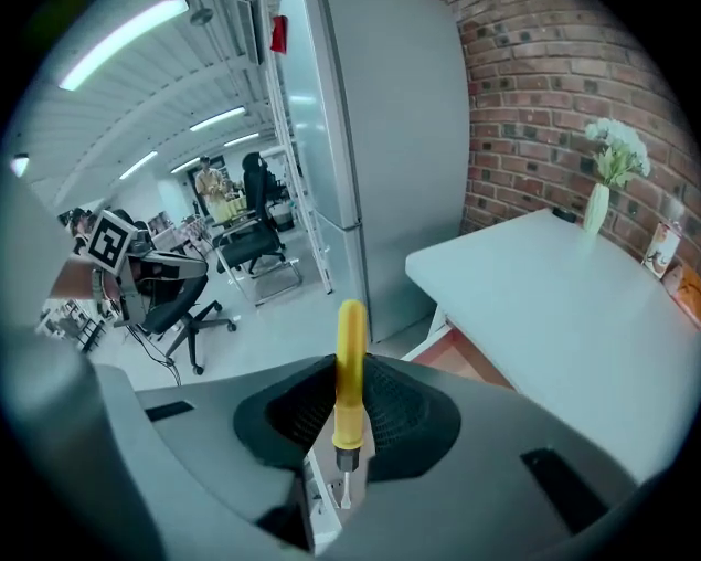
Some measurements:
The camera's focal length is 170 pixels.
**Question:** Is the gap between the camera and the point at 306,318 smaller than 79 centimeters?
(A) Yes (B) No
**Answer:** B

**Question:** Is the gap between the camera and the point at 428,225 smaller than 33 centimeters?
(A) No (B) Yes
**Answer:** A

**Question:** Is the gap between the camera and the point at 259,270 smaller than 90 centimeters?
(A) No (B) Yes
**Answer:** A

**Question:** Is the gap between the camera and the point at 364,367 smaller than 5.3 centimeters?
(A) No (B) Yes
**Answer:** A

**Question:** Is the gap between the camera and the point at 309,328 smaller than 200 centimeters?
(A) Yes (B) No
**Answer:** A

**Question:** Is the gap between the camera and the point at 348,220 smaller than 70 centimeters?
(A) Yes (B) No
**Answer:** A

